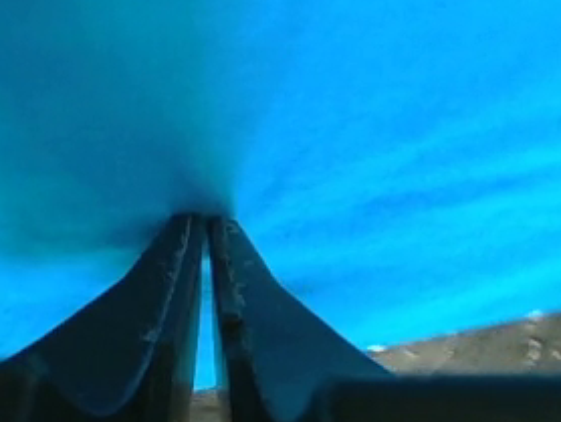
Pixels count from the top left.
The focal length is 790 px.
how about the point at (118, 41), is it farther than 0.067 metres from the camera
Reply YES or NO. YES.
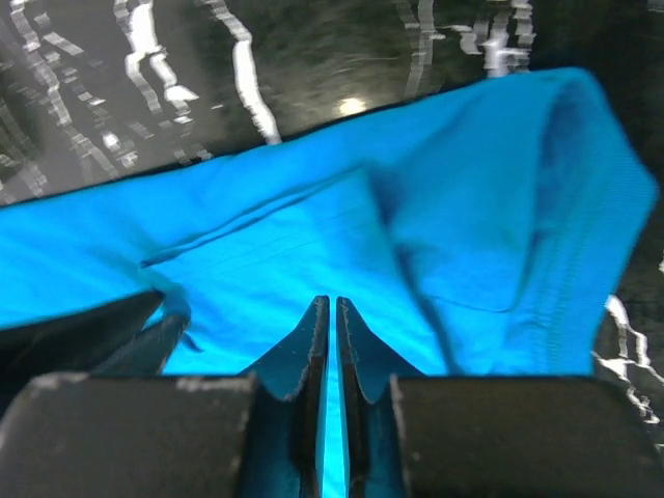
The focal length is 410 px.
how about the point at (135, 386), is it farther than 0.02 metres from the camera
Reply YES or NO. YES.
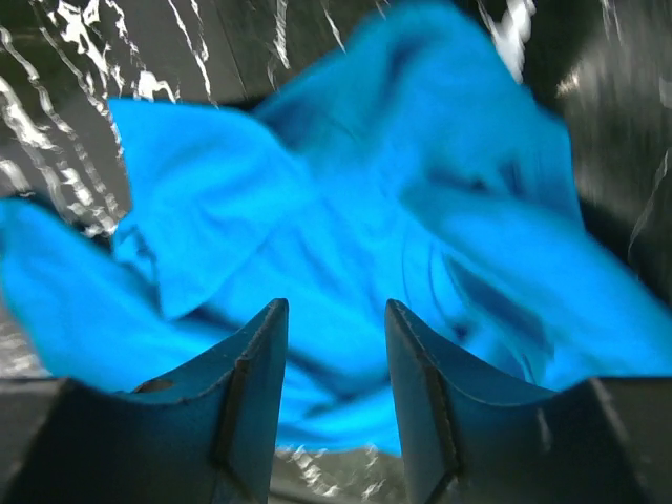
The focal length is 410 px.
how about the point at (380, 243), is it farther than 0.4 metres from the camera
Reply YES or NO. NO.
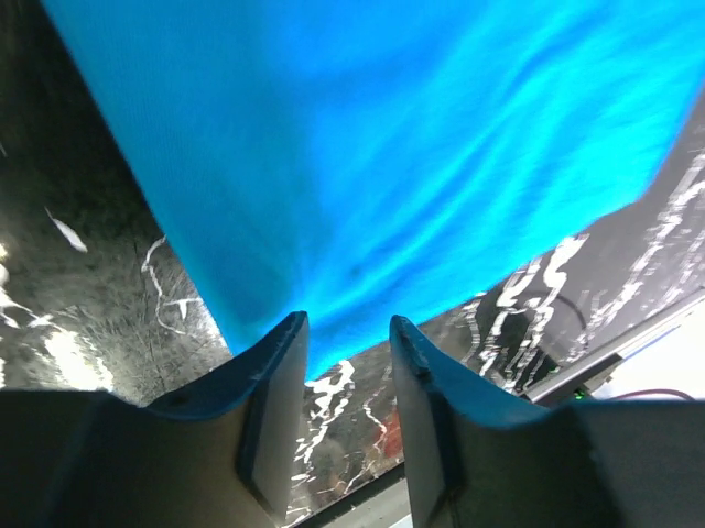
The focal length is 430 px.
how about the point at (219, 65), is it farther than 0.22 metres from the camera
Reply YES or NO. NO.
